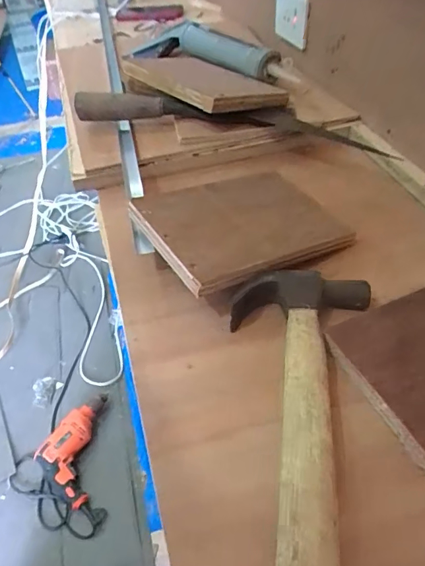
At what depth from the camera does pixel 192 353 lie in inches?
15.66

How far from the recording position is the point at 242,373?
0.377 m

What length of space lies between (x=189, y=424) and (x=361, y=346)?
6.05 inches

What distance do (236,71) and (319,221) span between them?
40.0cm

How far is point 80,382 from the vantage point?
1.393 metres

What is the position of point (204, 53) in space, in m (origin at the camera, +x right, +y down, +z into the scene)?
(-0.014, -0.397, 0.767)

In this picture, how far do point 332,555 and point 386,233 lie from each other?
0.347 metres

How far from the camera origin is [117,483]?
3.795 ft

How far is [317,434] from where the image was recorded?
30.1 cm

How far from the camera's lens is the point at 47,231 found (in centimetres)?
192.6

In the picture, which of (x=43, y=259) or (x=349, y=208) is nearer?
(x=349, y=208)

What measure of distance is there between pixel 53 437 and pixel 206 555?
3.356 ft

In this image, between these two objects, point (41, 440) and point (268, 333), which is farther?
point (41, 440)

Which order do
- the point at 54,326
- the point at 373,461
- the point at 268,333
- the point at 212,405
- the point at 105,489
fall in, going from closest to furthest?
the point at 373,461
the point at 212,405
the point at 268,333
the point at 105,489
the point at 54,326

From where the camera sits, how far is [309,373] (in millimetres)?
338

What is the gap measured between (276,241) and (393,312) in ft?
0.433

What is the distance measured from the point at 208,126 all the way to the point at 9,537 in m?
1.071

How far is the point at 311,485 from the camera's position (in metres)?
0.279

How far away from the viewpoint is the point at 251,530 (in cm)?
28.9

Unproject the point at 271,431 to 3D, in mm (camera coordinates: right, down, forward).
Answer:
(45, 113, 338)

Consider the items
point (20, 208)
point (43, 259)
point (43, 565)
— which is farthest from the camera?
point (20, 208)

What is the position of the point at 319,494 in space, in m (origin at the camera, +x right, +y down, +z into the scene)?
(0.066, 0.131, 0.274)

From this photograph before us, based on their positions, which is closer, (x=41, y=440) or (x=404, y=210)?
(x=404, y=210)
